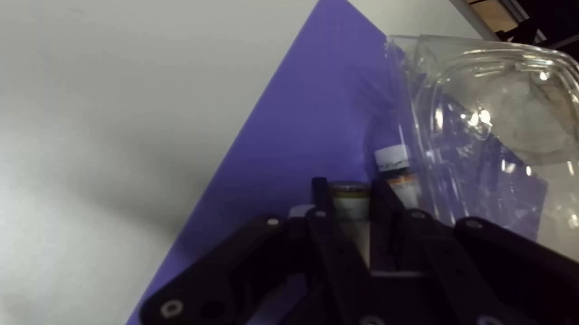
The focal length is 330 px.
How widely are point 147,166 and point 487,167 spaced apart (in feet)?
0.68

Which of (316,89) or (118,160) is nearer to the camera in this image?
(118,160)

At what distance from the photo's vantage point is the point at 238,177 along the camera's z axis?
0.576ft

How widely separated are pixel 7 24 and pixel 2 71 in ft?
0.07

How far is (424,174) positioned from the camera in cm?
21.4

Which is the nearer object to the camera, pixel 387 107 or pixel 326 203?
pixel 326 203

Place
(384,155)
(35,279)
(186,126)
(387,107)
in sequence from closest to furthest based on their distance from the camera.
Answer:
(35,279)
(186,126)
(384,155)
(387,107)

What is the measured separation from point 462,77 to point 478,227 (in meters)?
0.13

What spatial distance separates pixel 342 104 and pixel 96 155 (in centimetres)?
14.0

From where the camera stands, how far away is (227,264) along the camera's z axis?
9.6cm

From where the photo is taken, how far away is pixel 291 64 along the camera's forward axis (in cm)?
20.1

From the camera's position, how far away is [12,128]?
13.7 centimetres

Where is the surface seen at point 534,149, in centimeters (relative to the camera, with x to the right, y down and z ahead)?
(16.5, -1.0, 22.5)

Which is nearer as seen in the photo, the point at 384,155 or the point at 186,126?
the point at 186,126

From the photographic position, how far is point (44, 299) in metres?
0.13

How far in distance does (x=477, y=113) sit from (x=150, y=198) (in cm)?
20.3

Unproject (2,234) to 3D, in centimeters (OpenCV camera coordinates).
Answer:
(-11.3, 2.8, 13.0)

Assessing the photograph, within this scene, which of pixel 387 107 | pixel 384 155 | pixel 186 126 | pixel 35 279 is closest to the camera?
pixel 35 279

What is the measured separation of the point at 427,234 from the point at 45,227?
0.488 ft

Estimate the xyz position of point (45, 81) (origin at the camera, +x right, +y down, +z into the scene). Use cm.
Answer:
(-10.7, -3.6, 14.4)

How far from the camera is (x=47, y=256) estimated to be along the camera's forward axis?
5.33 inches

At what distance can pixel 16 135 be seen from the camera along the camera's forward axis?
0.14 m

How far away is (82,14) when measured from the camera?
154mm
